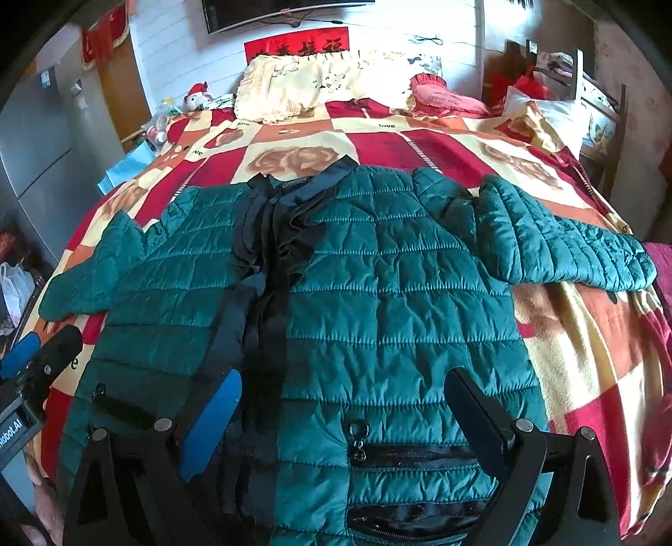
the spot at pixel (416,192) camera range: 293 mm.
the spot at pixel (247,379) depth (from camera): 178 mm.
additional distance the spot at pixel (406,181) beyond the spot at pixel (145,315): 84 mm.
the spot at pixel (278,181) depth value: 364 mm.
camera-to-spot at pixel (390,235) distance: 260 mm.
true distance the spot at pixel (390,235) to the spot at pixel (406,181): 104 mm.
